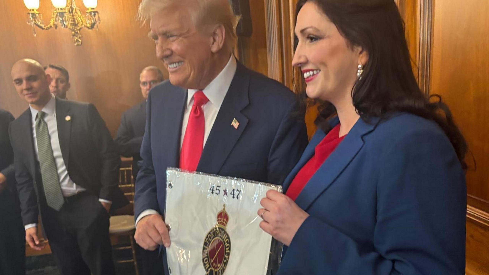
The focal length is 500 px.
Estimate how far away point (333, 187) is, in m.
1.53
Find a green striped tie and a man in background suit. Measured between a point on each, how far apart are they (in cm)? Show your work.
Green striped tie: at (47, 165), depth ~ 245.2 cm
Man in background suit: at (63, 174), depth ~ 247.5 cm
Difference across the image ~ 8.4 cm
Depth difference = 247.5 - 245.2 = 2.3 cm
Total distance = sqrt(difference across the image**2 + depth difference**2) = sqrt(8.4**2 + 2.3**2) = 8.7 cm
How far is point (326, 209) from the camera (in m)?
1.53
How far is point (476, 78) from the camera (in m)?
1.72
